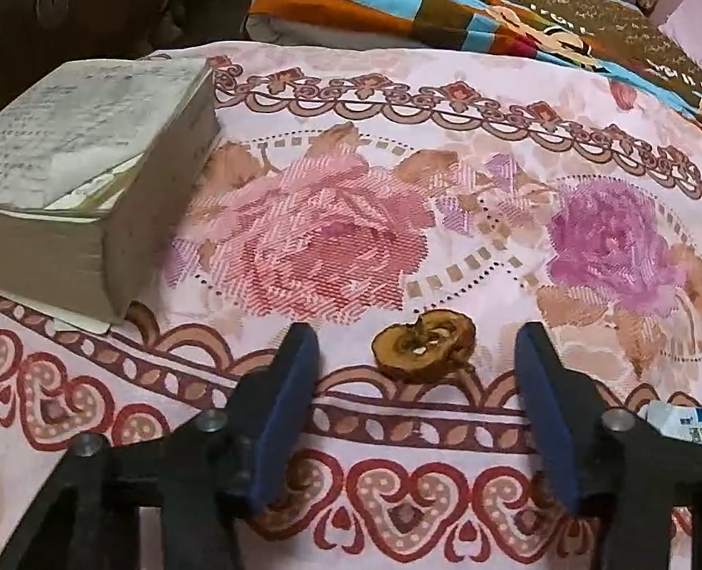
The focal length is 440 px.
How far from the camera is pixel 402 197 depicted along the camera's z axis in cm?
16.4

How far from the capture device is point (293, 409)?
0.096 metres

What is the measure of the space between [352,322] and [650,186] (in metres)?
0.172

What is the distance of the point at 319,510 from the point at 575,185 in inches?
6.63

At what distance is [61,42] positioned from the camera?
54.9cm

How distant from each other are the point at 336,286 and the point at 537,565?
10.1cm

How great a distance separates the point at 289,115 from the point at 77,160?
0.377 feet

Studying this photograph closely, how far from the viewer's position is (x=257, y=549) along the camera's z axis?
0.087 m

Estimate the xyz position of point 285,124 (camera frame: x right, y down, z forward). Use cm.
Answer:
(-3.2, -7.5, 19.8)

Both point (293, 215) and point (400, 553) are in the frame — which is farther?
point (293, 215)

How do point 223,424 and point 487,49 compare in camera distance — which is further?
point 487,49

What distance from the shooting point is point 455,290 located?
0.453ft

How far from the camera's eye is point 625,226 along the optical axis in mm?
172

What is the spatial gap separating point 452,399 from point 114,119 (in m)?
0.142

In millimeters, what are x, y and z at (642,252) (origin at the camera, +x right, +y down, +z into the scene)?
(130, -11, 167)

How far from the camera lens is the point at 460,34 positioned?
1.515 feet

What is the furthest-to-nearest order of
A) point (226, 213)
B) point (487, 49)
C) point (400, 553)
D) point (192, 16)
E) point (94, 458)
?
point (192, 16), point (487, 49), point (226, 213), point (400, 553), point (94, 458)

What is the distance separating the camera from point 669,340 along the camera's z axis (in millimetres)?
132

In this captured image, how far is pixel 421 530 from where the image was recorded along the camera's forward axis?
0.096 m

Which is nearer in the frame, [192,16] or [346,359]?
[346,359]

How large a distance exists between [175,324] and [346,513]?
0.070 metres

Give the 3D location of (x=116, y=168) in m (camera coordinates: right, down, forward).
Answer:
(-0.069, -0.031, 0.111)

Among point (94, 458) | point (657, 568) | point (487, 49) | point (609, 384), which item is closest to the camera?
point (657, 568)
